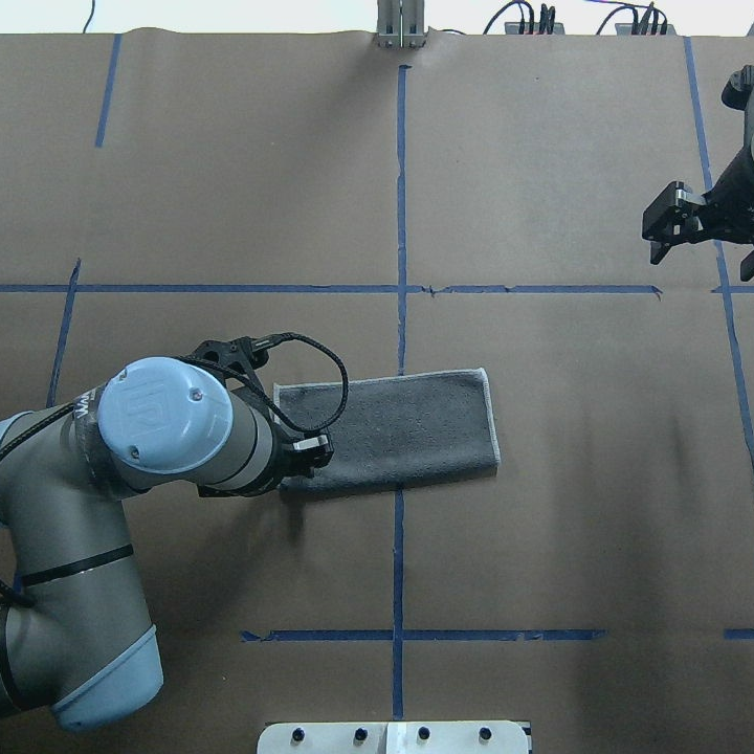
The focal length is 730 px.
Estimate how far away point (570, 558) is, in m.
0.79
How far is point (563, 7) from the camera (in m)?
1.19
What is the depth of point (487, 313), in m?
0.89
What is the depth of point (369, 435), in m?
0.82
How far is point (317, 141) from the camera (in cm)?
97.5
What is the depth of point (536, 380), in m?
0.85
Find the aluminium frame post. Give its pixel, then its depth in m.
(400, 23), 0.990 m
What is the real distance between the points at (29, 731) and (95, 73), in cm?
82.4
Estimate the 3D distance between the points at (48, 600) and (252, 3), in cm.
104.3
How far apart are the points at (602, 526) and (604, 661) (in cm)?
13.7
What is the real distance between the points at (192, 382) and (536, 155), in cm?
65.0
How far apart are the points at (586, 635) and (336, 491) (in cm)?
30.4
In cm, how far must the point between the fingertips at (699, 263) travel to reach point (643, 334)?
16.2
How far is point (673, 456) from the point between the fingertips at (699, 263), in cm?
22.3
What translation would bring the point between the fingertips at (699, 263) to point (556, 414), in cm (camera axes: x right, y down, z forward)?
-12.3, 15.6, 10.6
